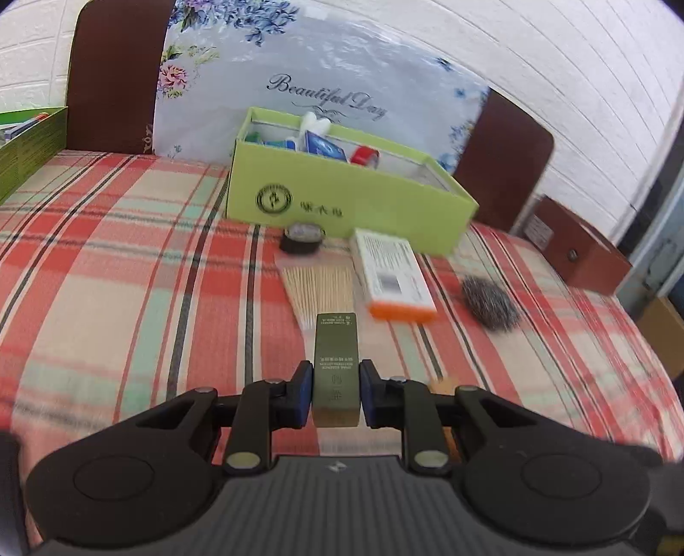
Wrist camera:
Estimate how far from the lens the floral board at pixel (320, 63) is. I need it in millimetres.
Answer:
The floral board at pixel (320, 63) appears at a camera distance of 358mm.
From the camera's point of view, is the steel wool scourer at pixel (490, 302) or the spot at (461, 103) farther away?
Answer:
Between the spot at (461, 103) and the steel wool scourer at pixel (490, 302), the greater distance from the camera belongs to the spot at (461, 103).
What's the depth of the light green open box at pixel (341, 205) in this frame (millimetres)?
Answer:
The camera depth at the light green open box at pixel (341, 205) is 322mm.
Need depth of the blue packet at pixel (324, 146) from the camera. I need it in millimetres.
Answer:
The z-distance from the camera to the blue packet at pixel (324, 146) is 356mm.
Quick one: the red tape roll at pixel (364, 154) or the plaid tablecloth at pixel (126, 278), which is farther out from the camera?
Answer:
Of the plaid tablecloth at pixel (126, 278) and the red tape roll at pixel (364, 154), the one farther from the camera is the red tape roll.
Which lies at the greater depth: the spot at (70, 344) or the spot at (484, 198)?
Answer:
When the spot at (70, 344) and the spot at (484, 198) are compared by camera distance, the farther is the spot at (484, 198).
